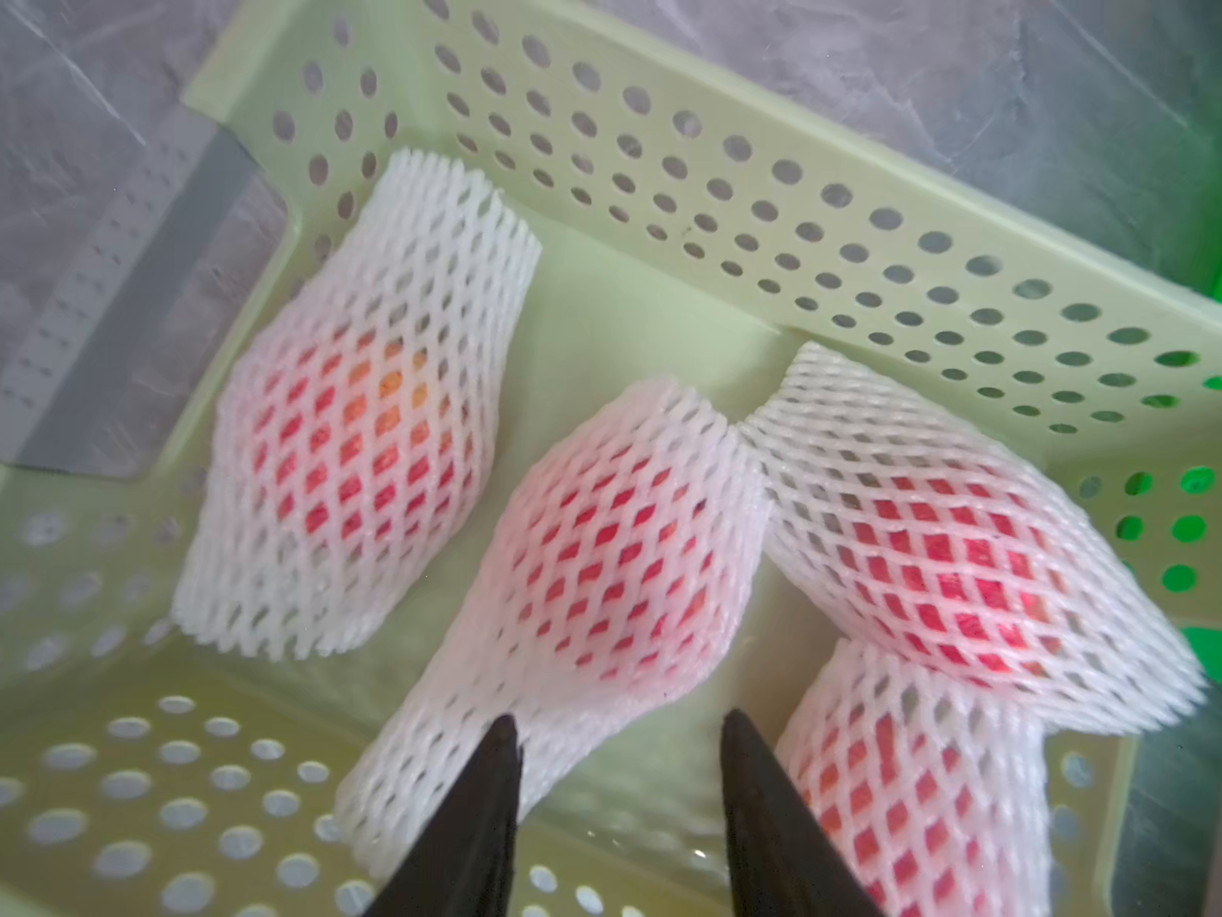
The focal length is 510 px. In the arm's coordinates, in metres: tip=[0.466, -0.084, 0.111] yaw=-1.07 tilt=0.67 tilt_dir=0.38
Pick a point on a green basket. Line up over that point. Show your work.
Green basket: at (112, 759)
Spot straight below the gripper: (610, 697)
Offset right in the image ≈ -0.120 m
Offset up in the image ≈ -0.014 m
Image right, in the arm's axes = (cos(yaw), sin(yaw)) = (cos(-1.07), sin(-1.07)) = (0.480, -0.877)
Image up, in the arm's axes = (-sin(yaw), cos(yaw)) = (0.877, 0.480)
Move = offset right × image right + offset up × image up = -0.120 × (0.480, -0.877) + (-0.014) × (0.877, 0.480) = (-0.070, 0.099) m
Target = tip + move = (0.466, -0.084) + (-0.070, 0.099) = (0.396, 0.015) m
Distance to move = √((-0.070)² + 0.099²) = 0.121 m
Already lined up (within 0.02 m)? 0.121 ≥ 0.02, so no
